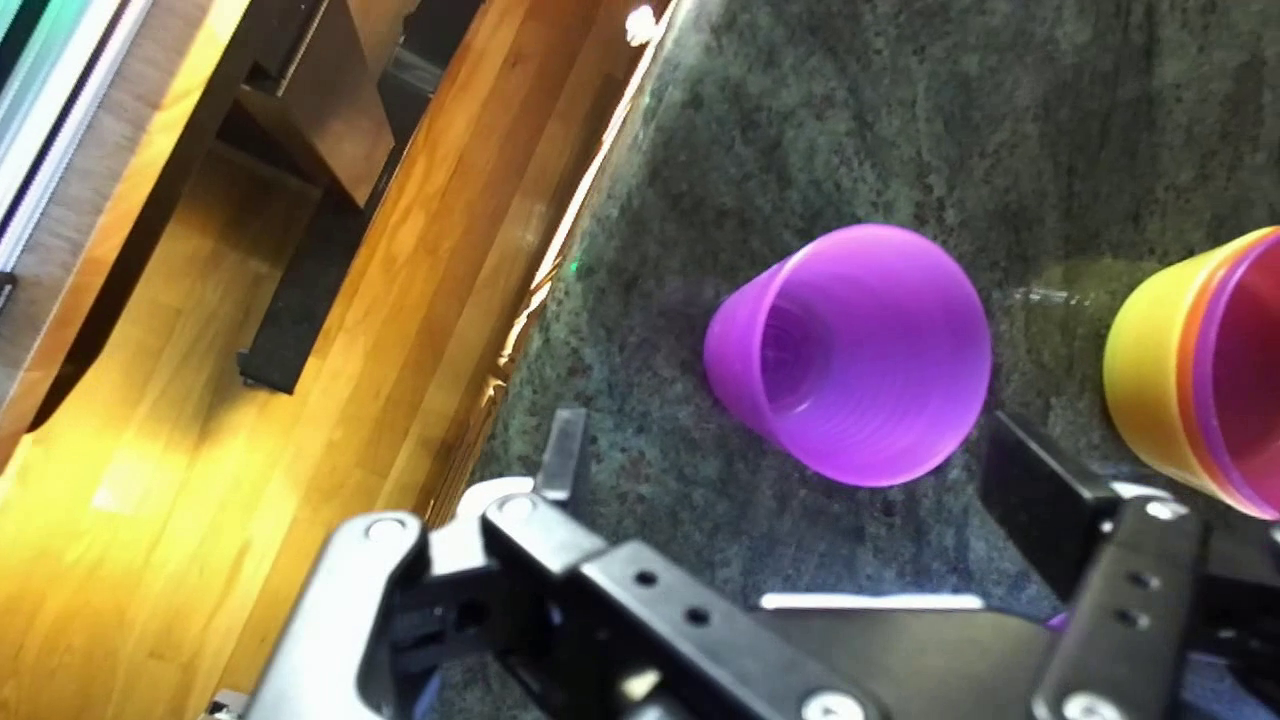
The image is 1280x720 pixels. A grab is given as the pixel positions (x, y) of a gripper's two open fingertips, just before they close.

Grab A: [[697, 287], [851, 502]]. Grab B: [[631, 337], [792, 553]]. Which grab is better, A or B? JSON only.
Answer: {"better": "A", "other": "slips"}

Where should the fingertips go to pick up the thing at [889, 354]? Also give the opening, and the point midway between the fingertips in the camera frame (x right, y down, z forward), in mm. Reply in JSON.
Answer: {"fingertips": [[831, 490], [834, 218]], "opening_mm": 90, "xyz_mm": [62, -3, 242]}

